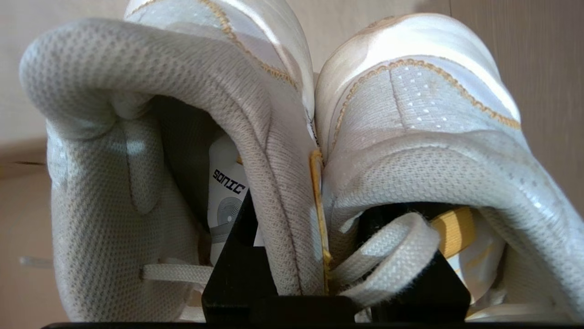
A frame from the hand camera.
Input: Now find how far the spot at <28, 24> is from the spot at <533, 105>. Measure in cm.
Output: 64.6 cm
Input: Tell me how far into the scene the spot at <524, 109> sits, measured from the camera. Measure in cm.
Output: 35.5 cm
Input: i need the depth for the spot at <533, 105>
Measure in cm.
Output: 35.5 cm
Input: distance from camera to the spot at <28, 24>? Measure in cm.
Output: 37.6 cm
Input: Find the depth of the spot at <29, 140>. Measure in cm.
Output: 38.6 cm
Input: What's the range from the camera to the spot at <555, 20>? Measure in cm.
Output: 34.9 cm
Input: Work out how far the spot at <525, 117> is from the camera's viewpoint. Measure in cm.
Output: 35.5 cm
